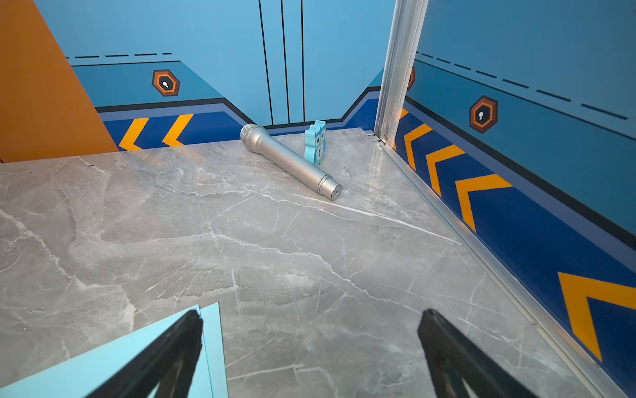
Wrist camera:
the block at pixel <317, 142> depth: 37.1 centimetres
lateral move to align with the block at pixel <317, 142>: right 0.7 centimetres
